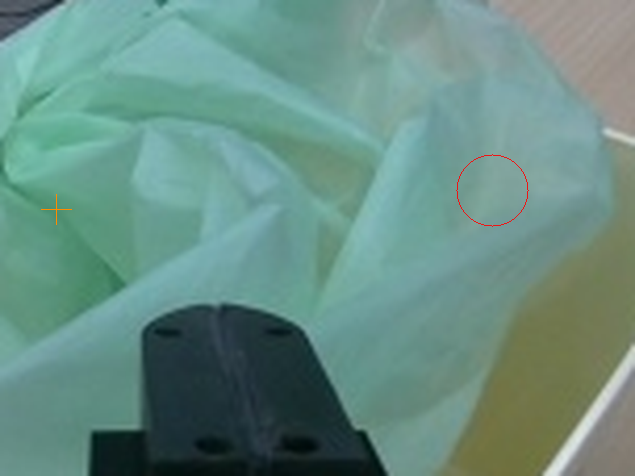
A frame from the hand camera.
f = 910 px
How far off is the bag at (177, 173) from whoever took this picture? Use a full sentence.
The bag at (177, 173) is at a depth of 0.184 m.

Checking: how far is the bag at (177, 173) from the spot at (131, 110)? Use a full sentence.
From the bag at (177, 173) to the spot at (131, 110) it is 0.027 m.

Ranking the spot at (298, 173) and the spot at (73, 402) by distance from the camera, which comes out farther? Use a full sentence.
Out of the spot at (298, 173) and the spot at (73, 402), the one further from the camera is the spot at (298, 173).

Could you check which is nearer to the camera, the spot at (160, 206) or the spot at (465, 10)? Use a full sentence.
Looking at the spot at (160, 206) and the spot at (465, 10), what sits nearer the lens is the spot at (160, 206).

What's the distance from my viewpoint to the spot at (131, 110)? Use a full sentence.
The camera is separated from the spot at (131, 110) by 0.202 m.

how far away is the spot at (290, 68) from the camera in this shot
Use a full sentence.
The spot at (290, 68) is at a depth of 0.213 m.

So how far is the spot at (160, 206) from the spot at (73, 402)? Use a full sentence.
From the spot at (160, 206) to the spot at (73, 402) it is 0.049 m.

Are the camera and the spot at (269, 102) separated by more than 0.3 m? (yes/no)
No.

